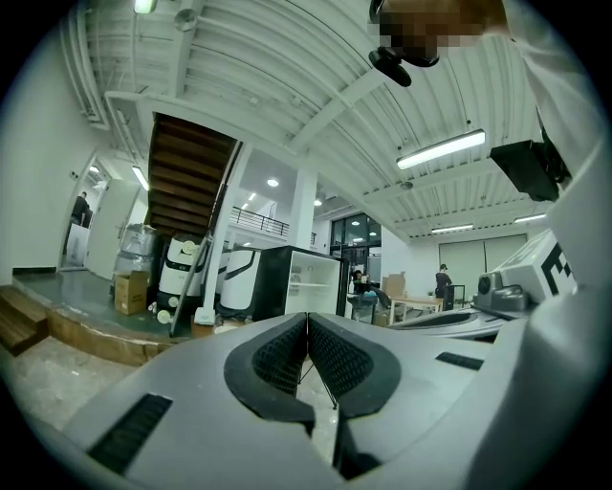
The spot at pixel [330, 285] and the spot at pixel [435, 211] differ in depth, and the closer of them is the spot at pixel [330, 285].
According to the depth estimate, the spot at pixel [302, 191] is 2.74 m from the camera.
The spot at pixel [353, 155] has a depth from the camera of 2.90 m.
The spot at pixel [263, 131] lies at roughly 2.27 m from the camera.
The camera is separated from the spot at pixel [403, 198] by 4.12 m.
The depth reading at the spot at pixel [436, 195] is 3.51 m.
